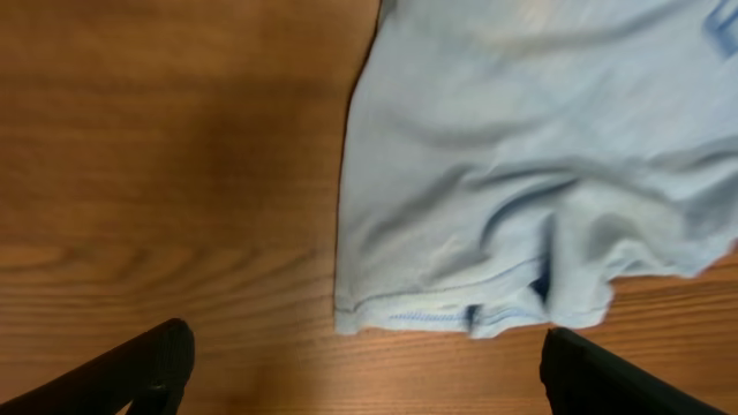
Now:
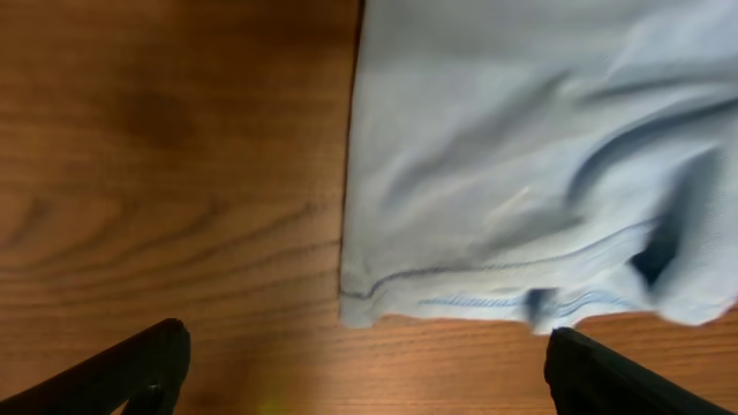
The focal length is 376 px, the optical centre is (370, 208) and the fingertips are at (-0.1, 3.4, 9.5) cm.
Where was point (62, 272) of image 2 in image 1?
[147, 298]
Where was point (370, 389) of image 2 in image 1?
[359, 389]
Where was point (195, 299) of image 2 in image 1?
[233, 316]
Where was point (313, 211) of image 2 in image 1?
[316, 255]
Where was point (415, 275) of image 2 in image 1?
[385, 297]
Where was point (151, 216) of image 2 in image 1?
[211, 258]
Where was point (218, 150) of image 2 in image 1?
[257, 216]
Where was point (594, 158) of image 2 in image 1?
[493, 217]
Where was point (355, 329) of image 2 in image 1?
[345, 337]
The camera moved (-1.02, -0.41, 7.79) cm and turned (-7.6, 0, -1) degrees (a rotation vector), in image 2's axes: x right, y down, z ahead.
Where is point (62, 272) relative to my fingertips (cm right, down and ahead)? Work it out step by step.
Match in image 1: (147, 298)
Lens distortion: small
Without the rotation = (147, 298) rotated by (7.6, 0, 1) degrees = (151, 243)
Shift in x = 151 - 62 = 89 px
Pixels from centre = 151 - 370 = -219 px
Depth = (focal length * move right - pixels from centre * move ahead) / shift = (376 * (-1.02) - (-219) * 7.79) / 89 = (-383.52 - (-1706.01)) / 89 = 1322.49 / 89 = 14.9 cm
Right of the camera ~ -12.4 cm
Down from the camera ~ 2.6 cm
From the fingertips = (right, down, depth) - fingertips = (-12.4, 2.6, 14.9) - (-0.1, 3.4, 9.5) = (-12.3, -0.8, 5.4) cm
If I closed now, would that point be between the fingertips? no
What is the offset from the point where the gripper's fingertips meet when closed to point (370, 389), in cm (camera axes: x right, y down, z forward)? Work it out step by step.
Match in image 1: (359, 389)
Lens distortion: small
Without the rotation = (359, 389) rotated by (7.6, 0, 1) degrees = (357, 331)
Shift in y = 331 - 389 = -58 px
Pixels from centre = 331 - 208 = 123 px
Depth = (focal length * move down - pixels from centre * move ahead) / shift = (376 * (-0.41) - 123 * 7.79) / (-58) = (-154.16 - 958.17) / (-58) = -1112.33 / (-58) = 19.2 cm
Right of the camera = (x - centre x) * depth / focal length = (370 - 370) * 19.2 / 376 = 0.0 cm
Down from the camera = (y - centre y) * depth / focal length = (389 - 208) * 19.2 / 376 = 9.2 cm
From the fingertips = (right, down, depth) - fingertips = (0.0, 9.2, 19.2) - (-0.1, 3.4, 9.5) = (0.1, 5.8, 9.7) cm
If I closed now, would that point be between the fingertips? no
